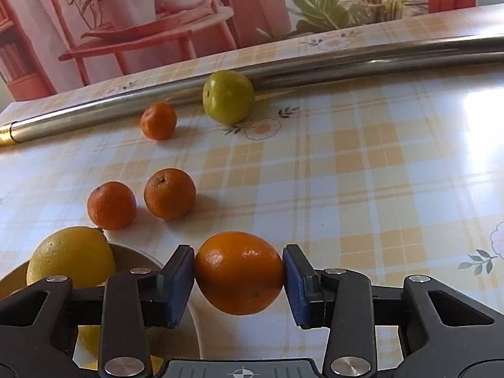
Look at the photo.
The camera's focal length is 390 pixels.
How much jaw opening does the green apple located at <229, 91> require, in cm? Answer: 4.5 cm.
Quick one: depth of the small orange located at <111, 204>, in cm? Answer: 27.0 cm.
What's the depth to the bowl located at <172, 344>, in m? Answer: 0.182 m.
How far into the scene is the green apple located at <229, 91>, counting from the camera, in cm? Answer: 32.2 cm.
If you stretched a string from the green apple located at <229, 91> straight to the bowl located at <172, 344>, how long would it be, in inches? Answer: 8.3 in.
